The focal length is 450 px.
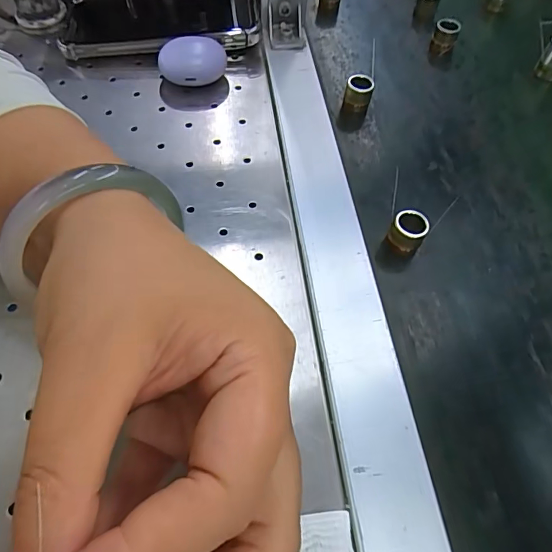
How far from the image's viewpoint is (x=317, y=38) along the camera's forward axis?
1.300ft

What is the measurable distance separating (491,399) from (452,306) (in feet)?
0.18

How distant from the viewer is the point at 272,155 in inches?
12.34

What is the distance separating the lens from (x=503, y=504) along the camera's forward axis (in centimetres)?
21.3

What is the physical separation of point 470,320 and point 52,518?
0.23m

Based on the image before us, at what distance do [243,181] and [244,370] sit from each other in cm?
20.2

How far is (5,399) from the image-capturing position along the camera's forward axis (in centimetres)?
21.9

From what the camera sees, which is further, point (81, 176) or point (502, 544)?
point (502, 544)

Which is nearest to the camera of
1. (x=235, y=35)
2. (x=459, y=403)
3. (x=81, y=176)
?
(x=81, y=176)

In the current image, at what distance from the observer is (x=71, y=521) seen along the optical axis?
4.04 inches

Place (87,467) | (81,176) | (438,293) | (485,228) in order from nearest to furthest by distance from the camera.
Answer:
1. (87,467)
2. (81,176)
3. (438,293)
4. (485,228)

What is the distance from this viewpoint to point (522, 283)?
10.88 inches

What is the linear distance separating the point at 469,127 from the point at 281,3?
18.7cm

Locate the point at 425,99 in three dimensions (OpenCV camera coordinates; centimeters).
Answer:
(12.1, -14.3, 36.0)

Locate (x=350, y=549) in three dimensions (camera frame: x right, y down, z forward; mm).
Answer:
(30, 111, 191)

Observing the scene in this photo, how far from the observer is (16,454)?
20.7 cm

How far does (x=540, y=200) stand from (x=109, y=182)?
0.29 m

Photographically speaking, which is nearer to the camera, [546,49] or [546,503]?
[546,503]

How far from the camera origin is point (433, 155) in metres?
0.33

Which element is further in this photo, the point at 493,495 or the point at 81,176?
the point at 493,495

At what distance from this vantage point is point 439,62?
0.39 meters

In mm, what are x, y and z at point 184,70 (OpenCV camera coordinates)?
(-71, -160, 336)

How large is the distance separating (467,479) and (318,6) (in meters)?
0.42
